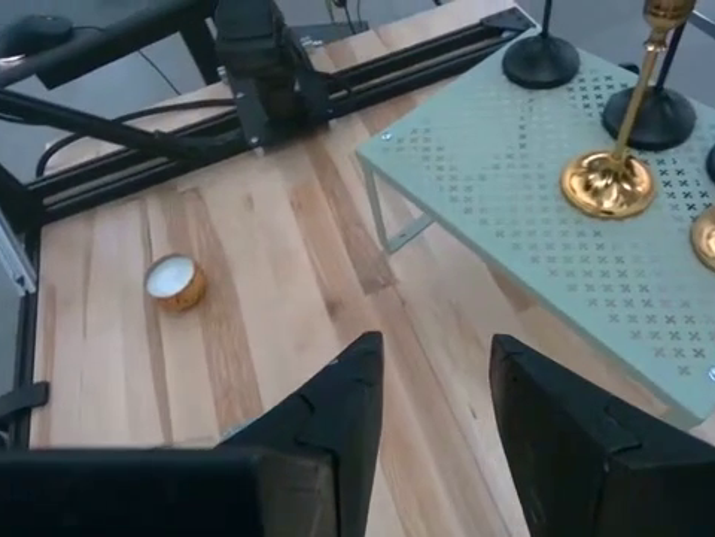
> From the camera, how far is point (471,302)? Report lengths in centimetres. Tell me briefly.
Depth: 49.2cm.
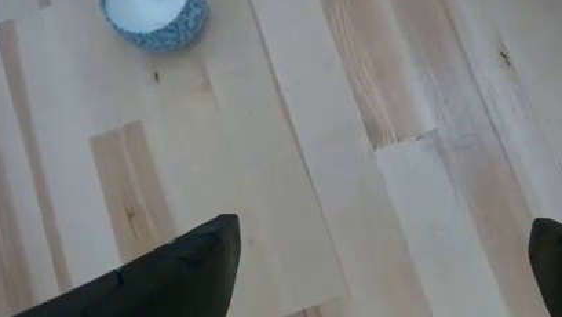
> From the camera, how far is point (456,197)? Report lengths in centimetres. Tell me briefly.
Depth: 27.1cm.
